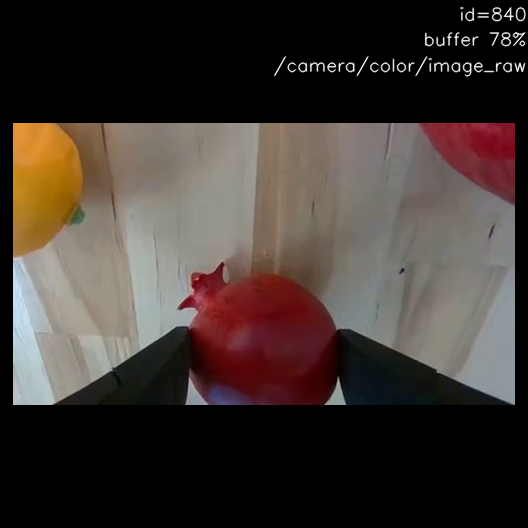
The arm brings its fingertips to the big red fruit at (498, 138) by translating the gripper 3 cm to the right, 6 cm up and 4 cm back.
